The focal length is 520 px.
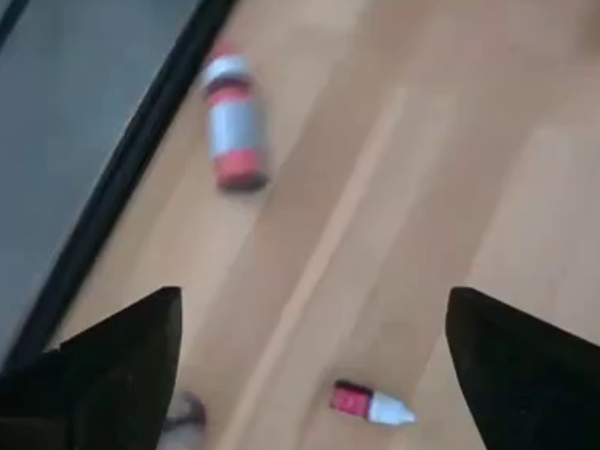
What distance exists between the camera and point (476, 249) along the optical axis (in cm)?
33.8

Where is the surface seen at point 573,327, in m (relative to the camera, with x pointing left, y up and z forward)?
(-0.161, -0.061, 0.319)

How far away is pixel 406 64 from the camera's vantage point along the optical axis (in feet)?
1.24

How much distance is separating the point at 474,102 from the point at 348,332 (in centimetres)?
17.8

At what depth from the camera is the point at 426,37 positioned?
0.38 m

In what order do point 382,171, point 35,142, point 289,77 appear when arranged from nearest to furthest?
point 382,171
point 289,77
point 35,142

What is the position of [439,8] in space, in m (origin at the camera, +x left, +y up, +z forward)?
(-0.101, 0.158, 0.386)

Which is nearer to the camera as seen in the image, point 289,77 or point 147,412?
point 147,412

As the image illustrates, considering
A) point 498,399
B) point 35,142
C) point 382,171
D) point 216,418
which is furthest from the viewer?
point 35,142

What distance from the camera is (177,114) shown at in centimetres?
39.5

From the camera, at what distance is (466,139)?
35.8 centimetres

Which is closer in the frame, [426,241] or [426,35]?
[426,241]

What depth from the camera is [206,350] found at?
0.34 m

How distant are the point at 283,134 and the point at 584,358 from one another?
31.6cm

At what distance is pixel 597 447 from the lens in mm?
70

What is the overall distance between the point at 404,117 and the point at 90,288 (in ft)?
0.84

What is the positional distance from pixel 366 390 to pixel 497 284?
0.342ft

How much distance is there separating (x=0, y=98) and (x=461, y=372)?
154.8cm

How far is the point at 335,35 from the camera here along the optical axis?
0.39 m

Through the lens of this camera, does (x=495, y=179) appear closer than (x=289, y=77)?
Yes

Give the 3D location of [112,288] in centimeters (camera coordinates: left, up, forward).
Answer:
(13.7, -4.6, 36.6)

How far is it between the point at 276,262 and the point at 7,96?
4.306ft

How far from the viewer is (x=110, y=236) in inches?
14.82
